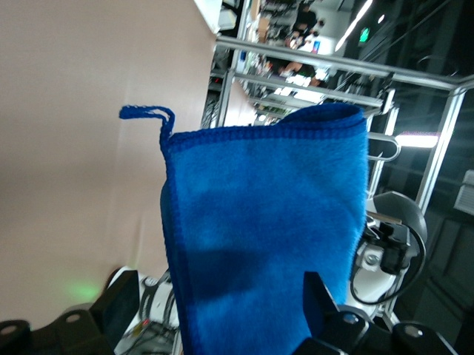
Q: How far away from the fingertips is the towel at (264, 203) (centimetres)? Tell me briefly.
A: 5.5 cm from the fingertips.
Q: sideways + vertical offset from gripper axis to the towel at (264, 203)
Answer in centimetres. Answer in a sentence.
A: It's 2.4 cm right and 4.9 cm up.
